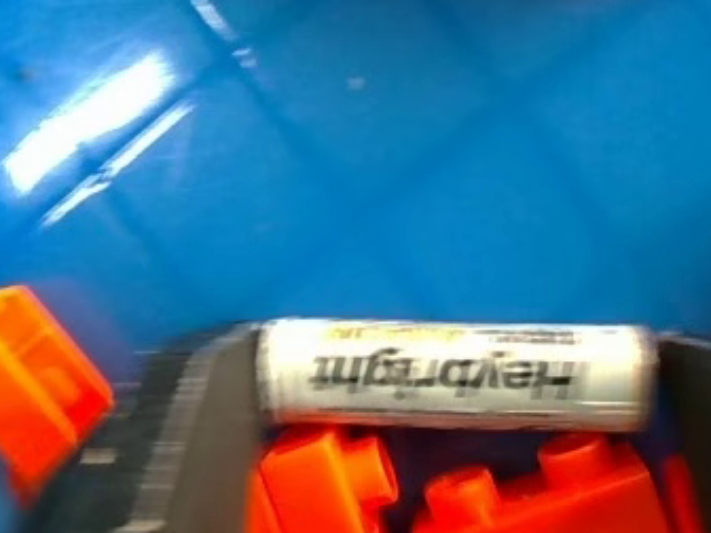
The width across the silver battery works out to 0.013 m.
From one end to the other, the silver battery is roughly 0.049 m.
